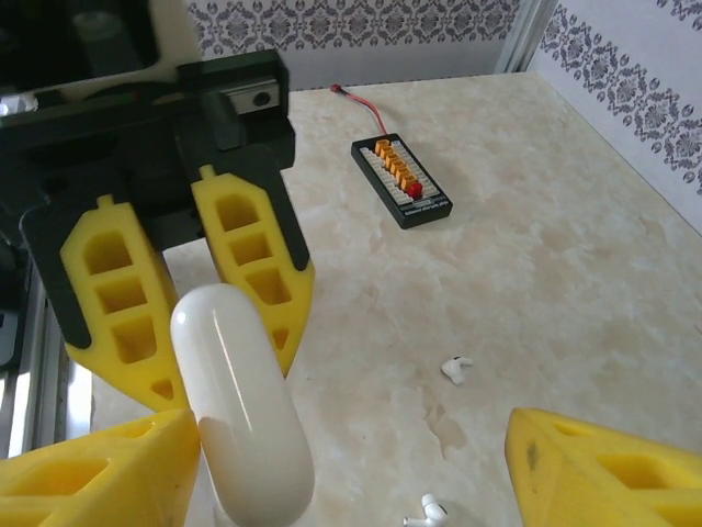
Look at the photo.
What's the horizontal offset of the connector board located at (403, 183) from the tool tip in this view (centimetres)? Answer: right by 6.3 centimetres
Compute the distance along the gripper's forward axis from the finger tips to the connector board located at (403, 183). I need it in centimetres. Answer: about 44.0 centimetres
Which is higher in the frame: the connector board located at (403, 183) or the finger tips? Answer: the connector board located at (403, 183)
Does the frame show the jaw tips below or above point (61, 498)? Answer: above
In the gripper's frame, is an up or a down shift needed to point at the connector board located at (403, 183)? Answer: down
